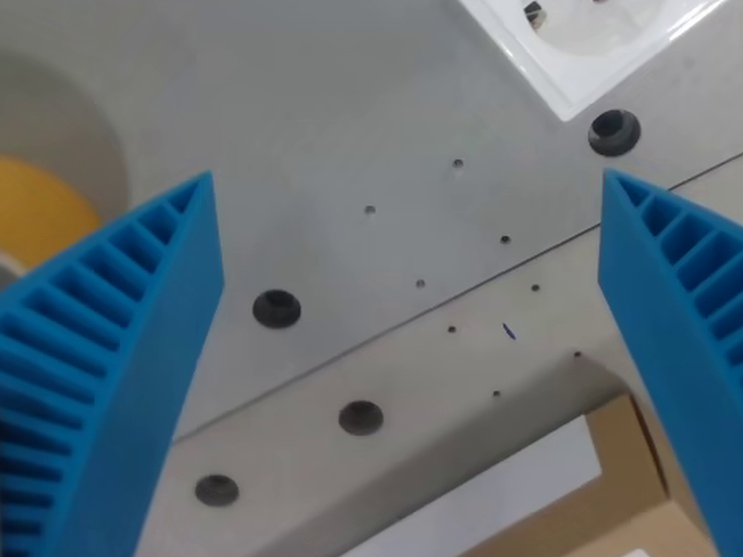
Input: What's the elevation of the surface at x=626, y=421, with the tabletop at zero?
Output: Its height is 0.8 in.
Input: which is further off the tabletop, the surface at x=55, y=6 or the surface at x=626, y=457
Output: It's the surface at x=626, y=457.
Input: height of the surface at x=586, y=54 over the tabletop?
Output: It's 2.0 in up.
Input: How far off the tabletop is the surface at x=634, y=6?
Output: Its height is 1.7 in.
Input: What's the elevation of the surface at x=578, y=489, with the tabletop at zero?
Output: Its height is 1.6 in.
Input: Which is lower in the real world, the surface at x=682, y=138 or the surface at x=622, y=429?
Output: It's the surface at x=682, y=138.
